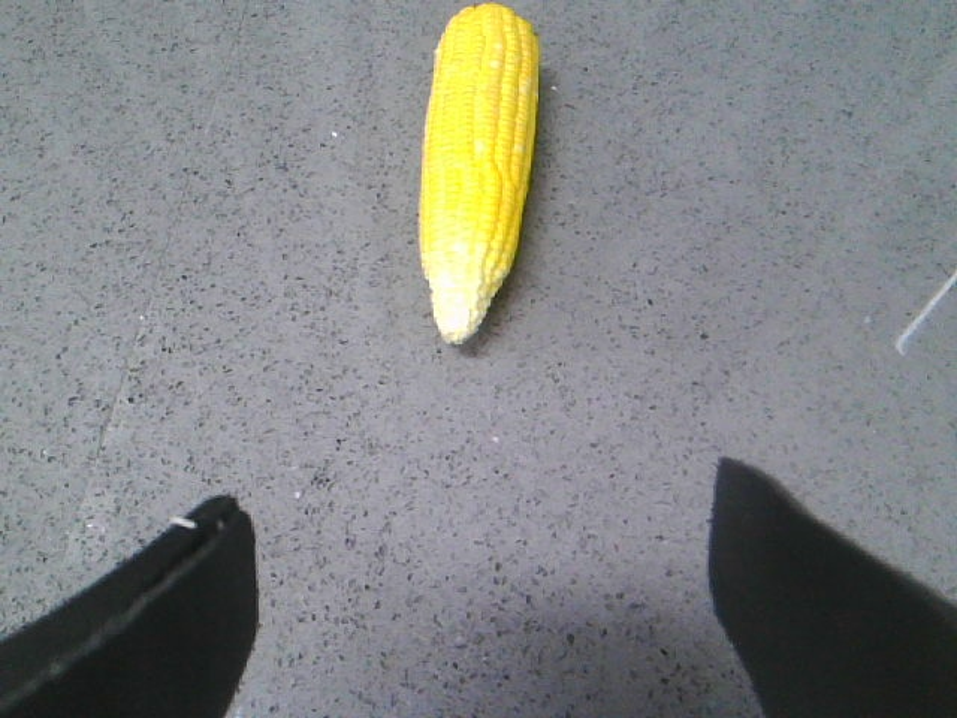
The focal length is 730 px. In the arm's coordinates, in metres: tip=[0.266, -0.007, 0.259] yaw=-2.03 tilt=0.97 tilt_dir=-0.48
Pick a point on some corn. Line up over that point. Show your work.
Corn: at (483, 103)
Going straight down, the gripper lands at: (485, 707)
Error right in the picture: about 0.004 m
Error up in the picture: about 0.232 m
Picture right, in the arm's axes = (cos(yaw), sin(yaw)) = (cos(-2.03), sin(-2.03)) = (-0.443, -0.896)
Picture up, in the arm's axes = (-sin(yaw), cos(yaw)) = (0.896, -0.443)
Move = error right * picture right + error up * picture up = 0.004 * (-0.443, -0.896) + 0.232 * (0.896, -0.443) = (0.206, -0.106) m
Target = tip + move = (0.266, -0.007) + (0.206, -0.106) = (0.472, -0.113) m
Distance to move = sqrt(0.206^2 + (-0.106)^2) = 0.232 m
Lined up to begin with (within 0.02 m)? 0.232 >= 0.02, so no
